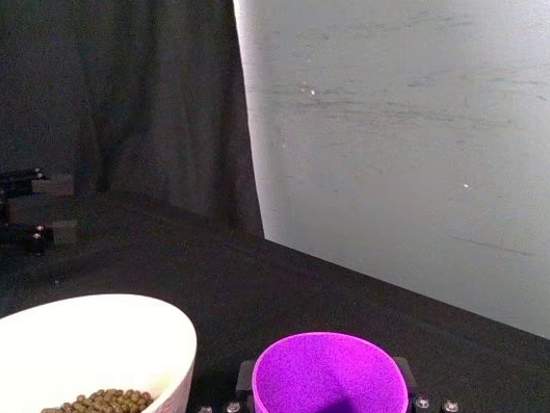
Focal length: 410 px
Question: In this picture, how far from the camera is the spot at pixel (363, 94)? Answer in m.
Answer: 0.72m

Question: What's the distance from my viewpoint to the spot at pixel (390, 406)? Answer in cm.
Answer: 14cm

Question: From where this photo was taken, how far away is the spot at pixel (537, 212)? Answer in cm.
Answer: 56cm

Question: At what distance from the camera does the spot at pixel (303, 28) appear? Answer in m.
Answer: 0.79m

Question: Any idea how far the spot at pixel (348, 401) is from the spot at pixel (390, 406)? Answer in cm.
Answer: 2cm

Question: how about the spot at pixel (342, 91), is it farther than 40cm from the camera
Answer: yes

